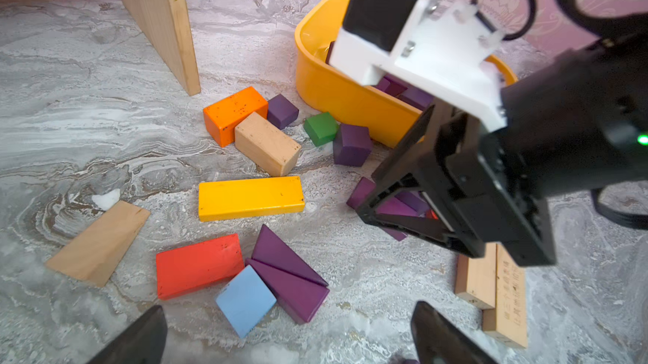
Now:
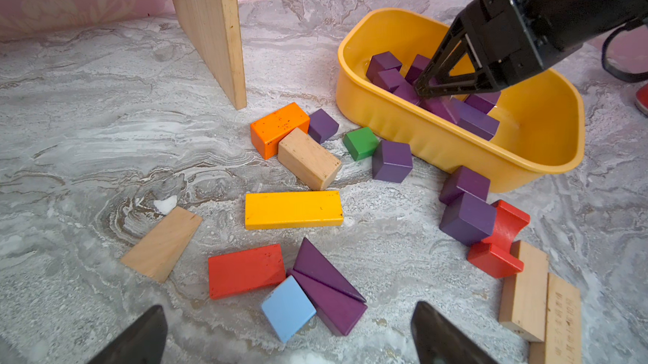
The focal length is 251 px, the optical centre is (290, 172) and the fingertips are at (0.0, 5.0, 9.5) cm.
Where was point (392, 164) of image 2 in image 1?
[352, 148]
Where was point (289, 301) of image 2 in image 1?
[247, 292]
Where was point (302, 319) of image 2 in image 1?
[263, 311]
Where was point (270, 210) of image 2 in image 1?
[226, 199]
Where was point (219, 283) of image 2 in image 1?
[169, 280]
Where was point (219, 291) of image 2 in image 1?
[169, 289]
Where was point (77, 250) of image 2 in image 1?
out of view
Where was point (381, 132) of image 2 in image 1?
[341, 117]
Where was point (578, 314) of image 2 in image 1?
[522, 279]
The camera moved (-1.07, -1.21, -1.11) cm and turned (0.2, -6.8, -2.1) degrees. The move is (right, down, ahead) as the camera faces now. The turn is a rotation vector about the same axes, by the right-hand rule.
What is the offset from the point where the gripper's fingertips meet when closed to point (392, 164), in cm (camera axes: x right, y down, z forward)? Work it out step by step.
In image 1: (352, 148)
Lens distortion: small
With the camera's turn undone = (352, 148) rotated by (-0.2, 6.8, 2.1) degrees = (386, 151)
Disparity in y = 151 - 164 = -13 px
Pixels from centre = 151 - 172 = -21 px
Depth = (focal length · move down - pixels from centre · move ahead) / disparity = (251 · (-1.21) - (-21) · (-1.11)) / (-13) = (-303.71 - 23.31) / (-13) = -327.02 / (-13) = 25.2 cm
Right of the camera = (x - centre x) · depth / focal length = (392 - 290) · 25.2 / 251 = 10.2 cm
Down from the camera = (y - centre y) · depth / focal length = (164 - 172) · 25.2 / 251 = -0.8 cm
From the fingertips = (right, down, depth) - fingertips = (10.2, -0.8, 25.2) - (0.0, 5.0, 9.5) = (10.2, -5.8, 15.7) cm
Between the fingers? no
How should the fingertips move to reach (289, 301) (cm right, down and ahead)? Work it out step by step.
In image 1: (247, 292)
Lens distortion: small
With the camera's turn undone = (247, 292) rotated by (-0.2, 6.8, 2.1) degrees = (273, 290)
Disparity in x = 273 - 289 = -16 px
Pixels from centre = 273 - 290 = -17 px
Depth = (focal length · move right - pixels from centre · move ahead) / disparity = (251 · (-1.07) - (-17) · (-1.11)) / (-16) = (-268.57 - 18.87) / (-16) = -287.44 / (-16) = 18.0 cm
Right of the camera ≈ -0.1 cm
Down from the camera ≈ 8.7 cm
From the fingertips = (right, down, depth) - fingertips = (-0.1, 8.7, 18.0) - (0.0, 5.0, 9.5) = (-0.1, 3.7, 8.5) cm
Between the fingers? no
